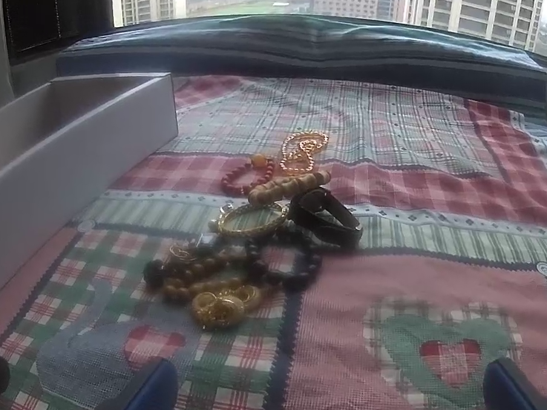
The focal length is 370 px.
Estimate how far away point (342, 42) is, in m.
0.660
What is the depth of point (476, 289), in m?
0.306
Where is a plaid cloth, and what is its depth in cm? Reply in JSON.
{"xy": [484, 254], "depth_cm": 34.4}
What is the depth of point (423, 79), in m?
0.683
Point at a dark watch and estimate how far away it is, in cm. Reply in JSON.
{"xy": [306, 208], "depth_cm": 34.1}
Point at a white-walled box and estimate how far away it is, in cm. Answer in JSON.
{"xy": [14, 187], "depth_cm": 25.8}
